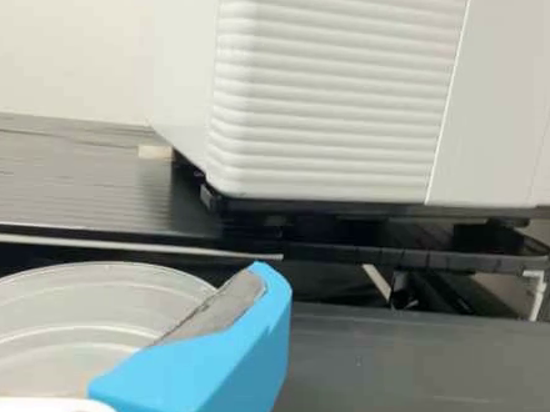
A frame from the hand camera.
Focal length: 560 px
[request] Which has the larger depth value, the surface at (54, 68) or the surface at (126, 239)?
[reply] the surface at (54, 68)
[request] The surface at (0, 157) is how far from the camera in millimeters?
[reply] 572 millimetres
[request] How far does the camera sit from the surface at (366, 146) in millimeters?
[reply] 300 millimetres
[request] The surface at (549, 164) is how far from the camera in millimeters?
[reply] 334 millimetres
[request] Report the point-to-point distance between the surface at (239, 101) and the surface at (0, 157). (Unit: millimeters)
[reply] 397 millimetres
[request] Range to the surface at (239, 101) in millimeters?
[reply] 275 millimetres
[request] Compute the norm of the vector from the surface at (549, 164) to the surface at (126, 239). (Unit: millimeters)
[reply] 266 millimetres
